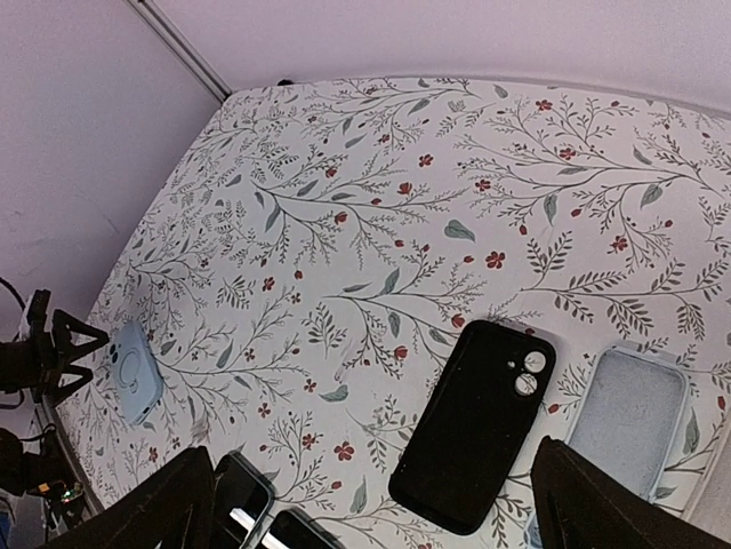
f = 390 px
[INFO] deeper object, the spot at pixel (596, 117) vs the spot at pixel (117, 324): the spot at pixel (117, 324)
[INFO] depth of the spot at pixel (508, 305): 292 mm
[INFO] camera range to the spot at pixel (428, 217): 361 mm
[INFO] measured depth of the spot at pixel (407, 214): 374 mm
